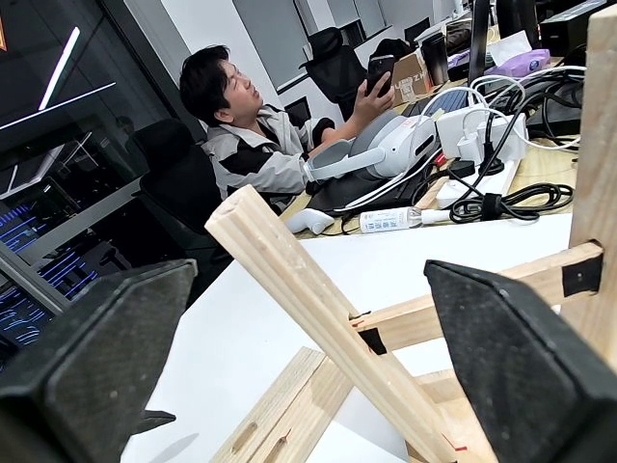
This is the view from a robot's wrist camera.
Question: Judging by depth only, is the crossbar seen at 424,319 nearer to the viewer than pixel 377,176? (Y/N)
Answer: Y.

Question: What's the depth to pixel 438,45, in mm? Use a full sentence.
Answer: In this image, the depth of pixel 438,45 is roughly 1106mm.

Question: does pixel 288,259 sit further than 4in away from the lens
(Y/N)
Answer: Y.

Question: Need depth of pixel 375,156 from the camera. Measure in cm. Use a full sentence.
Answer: Looking through the camera, pixel 375,156 is about 54.1cm away.

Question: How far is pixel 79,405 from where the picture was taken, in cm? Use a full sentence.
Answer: Seen from the camera, pixel 79,405 lies at a depth of 5.2cm.

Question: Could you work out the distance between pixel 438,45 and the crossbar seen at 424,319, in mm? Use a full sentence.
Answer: The segment joining pixel 438,45 and the crossbar seen at 424,319 has a length of 1315mm.

